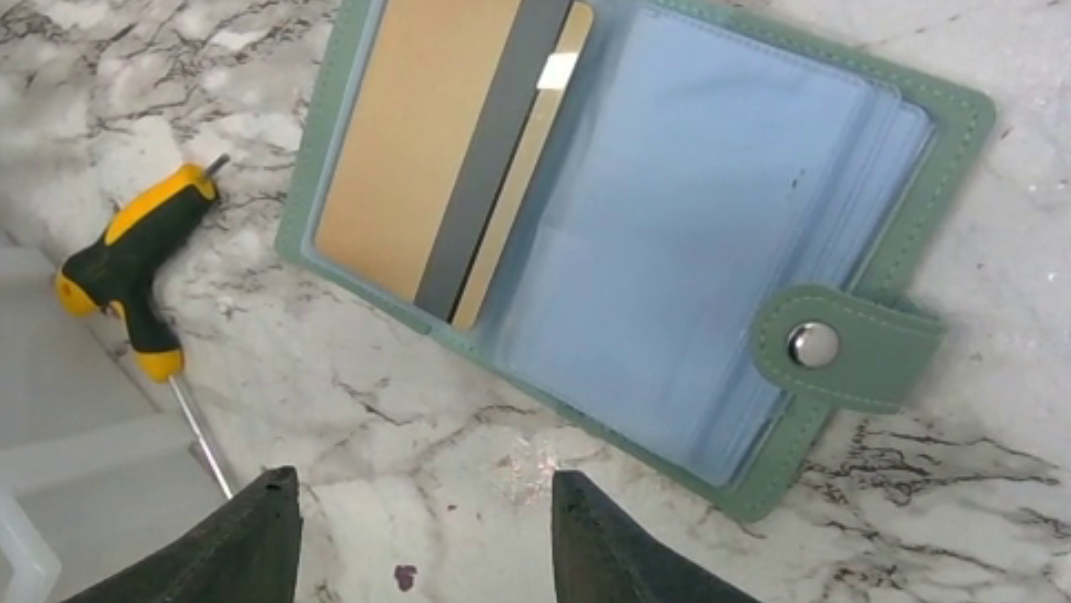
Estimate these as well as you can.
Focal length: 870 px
From where this photo was taken, how far away is the sage-green card holder at pixel (655, 202)?
20.1 centimetres

From where this photo was taken, how far away is the gold credit card at pixel (477, 47)?
21.4 centimetres

Would you mind estimating how wide the sage-green card holder at pixel (655, 202) is?
10.2 centimetres

What is the true 3D distance from the sage-green card holder at pixel (655, 202) to the gold credit card at pixel (477, 47)?
5.9 centimetres

